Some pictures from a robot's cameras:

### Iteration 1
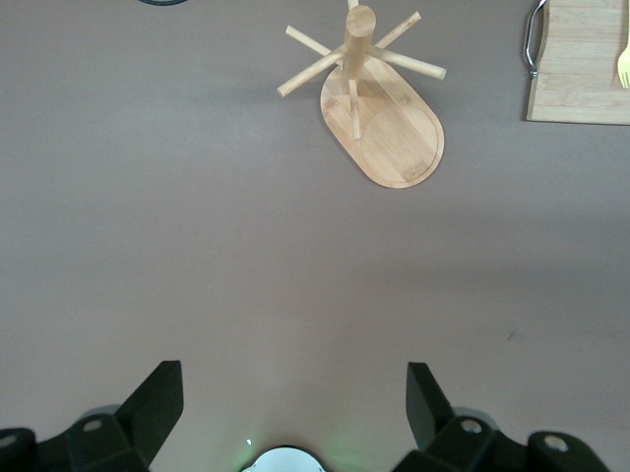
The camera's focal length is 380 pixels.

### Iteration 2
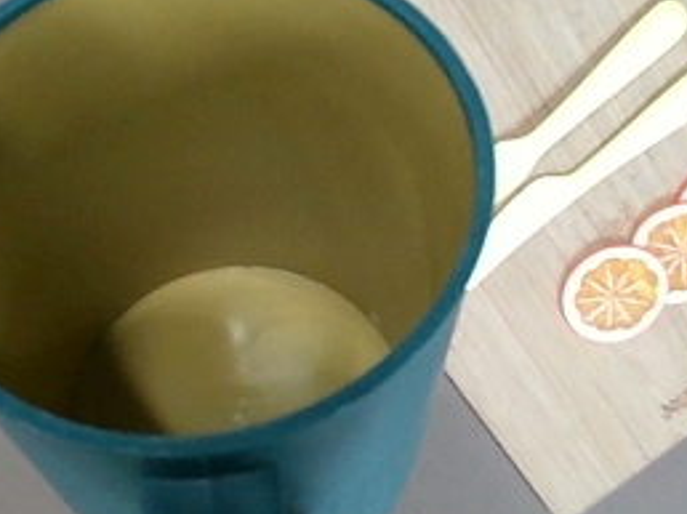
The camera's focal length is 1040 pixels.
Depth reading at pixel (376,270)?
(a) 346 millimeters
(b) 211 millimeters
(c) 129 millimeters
(b) 211 millimeters

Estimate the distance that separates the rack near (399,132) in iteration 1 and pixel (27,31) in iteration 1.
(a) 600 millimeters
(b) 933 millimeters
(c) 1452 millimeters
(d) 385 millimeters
(a) 600 millimeters

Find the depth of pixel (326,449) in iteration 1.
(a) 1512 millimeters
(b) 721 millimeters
(b) 721 millimeters

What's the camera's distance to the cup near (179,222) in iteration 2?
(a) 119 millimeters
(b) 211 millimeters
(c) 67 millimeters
(b) 211 millimeters

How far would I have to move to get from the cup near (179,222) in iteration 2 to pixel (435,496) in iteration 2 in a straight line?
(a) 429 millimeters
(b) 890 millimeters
(a) 429 millimeters

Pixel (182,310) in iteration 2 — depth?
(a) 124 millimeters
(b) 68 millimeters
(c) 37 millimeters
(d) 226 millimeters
(d) 226 millimeters

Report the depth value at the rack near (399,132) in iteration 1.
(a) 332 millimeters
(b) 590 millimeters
(b) 590 millimeters

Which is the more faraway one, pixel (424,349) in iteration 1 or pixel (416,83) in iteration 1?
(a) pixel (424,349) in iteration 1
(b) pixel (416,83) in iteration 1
(a) pixel (424,349) in iteration 1

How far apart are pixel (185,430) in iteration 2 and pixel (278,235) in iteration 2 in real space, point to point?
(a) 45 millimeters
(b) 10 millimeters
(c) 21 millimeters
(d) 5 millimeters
(a) 45 millimeters

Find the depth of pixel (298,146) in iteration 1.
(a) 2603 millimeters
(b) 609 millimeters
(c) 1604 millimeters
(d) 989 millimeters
(b) 609 millimeters

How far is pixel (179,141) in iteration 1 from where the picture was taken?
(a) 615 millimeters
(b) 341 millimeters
(a) 615 millimeters

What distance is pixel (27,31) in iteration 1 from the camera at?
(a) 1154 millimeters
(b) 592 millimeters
(b) 592 millimeters

